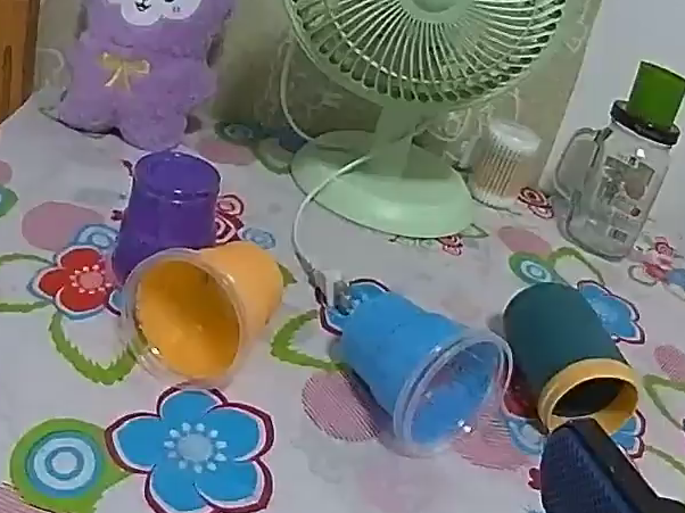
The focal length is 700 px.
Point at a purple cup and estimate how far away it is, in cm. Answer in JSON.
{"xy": [171, 211], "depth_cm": 41.6}
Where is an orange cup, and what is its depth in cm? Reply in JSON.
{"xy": [196, 308], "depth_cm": 39.4}
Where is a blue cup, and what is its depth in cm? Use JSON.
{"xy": [430, 370], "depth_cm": 33.4}
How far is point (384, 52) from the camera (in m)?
0.480
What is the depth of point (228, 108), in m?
0.727
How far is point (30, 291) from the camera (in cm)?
42.5
